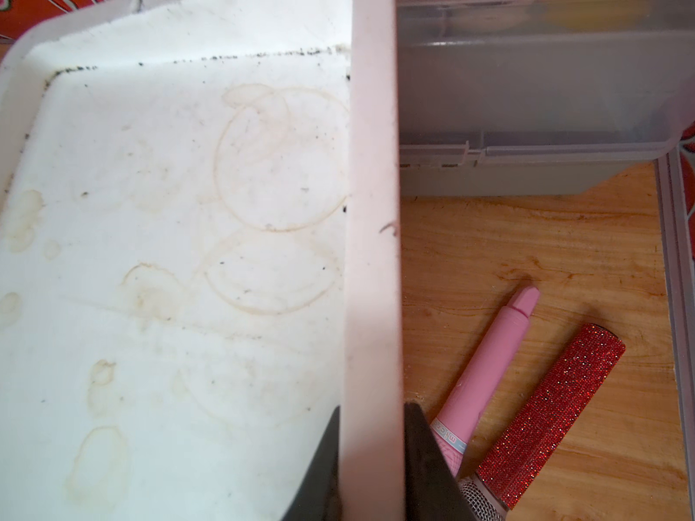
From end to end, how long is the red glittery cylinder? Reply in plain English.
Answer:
A ruler laid along the red glittery cylinder would read about 181 millimeters.
